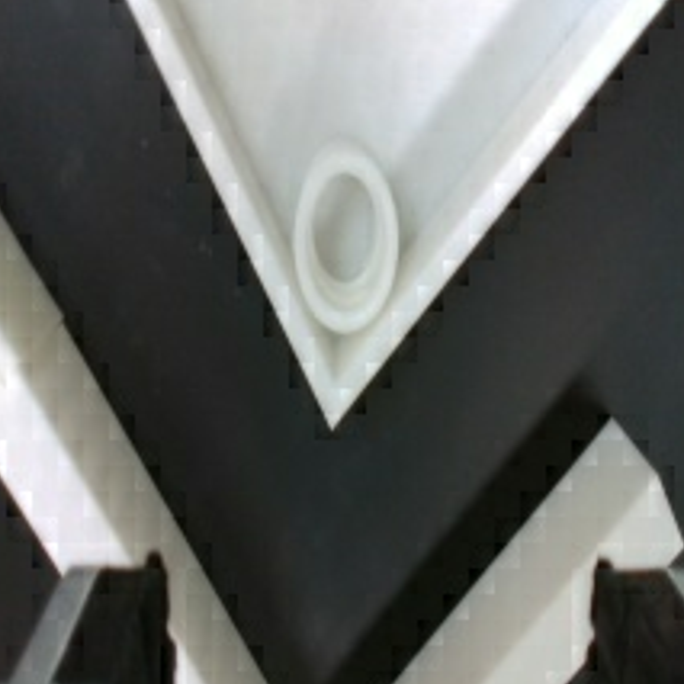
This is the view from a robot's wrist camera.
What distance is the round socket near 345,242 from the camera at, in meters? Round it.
0.18m
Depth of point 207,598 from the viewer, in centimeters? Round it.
20cm
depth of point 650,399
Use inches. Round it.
8in
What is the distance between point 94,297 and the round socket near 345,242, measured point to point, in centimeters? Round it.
9cm
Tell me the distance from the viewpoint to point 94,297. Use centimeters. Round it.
19cm
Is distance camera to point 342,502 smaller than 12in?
Yes
